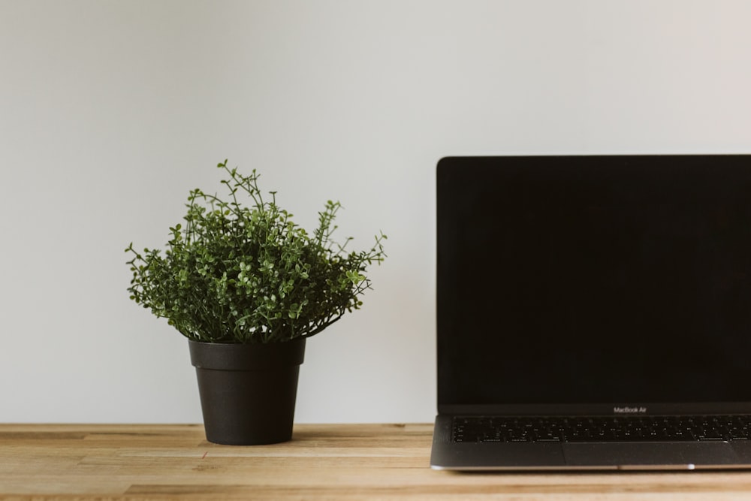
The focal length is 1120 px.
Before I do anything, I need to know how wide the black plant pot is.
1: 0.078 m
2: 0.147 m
1
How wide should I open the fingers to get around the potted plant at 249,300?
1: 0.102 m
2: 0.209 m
2
